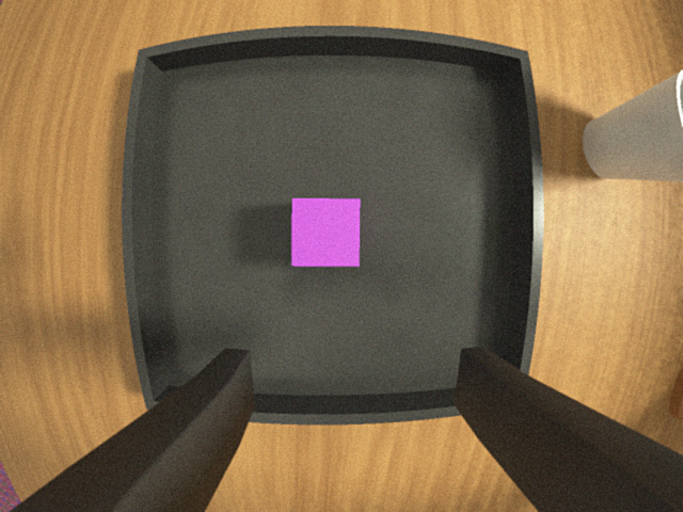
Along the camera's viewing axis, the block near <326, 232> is 15.1 cm out.
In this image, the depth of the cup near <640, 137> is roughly 12.5 cm.
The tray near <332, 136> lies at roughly 17.8 cm from the camera.
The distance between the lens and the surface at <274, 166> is 17.8 cm.
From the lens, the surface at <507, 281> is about 18.9 cm away.
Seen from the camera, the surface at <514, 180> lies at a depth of 18.1 cm.
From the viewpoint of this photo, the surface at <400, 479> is 20.4 cm away.
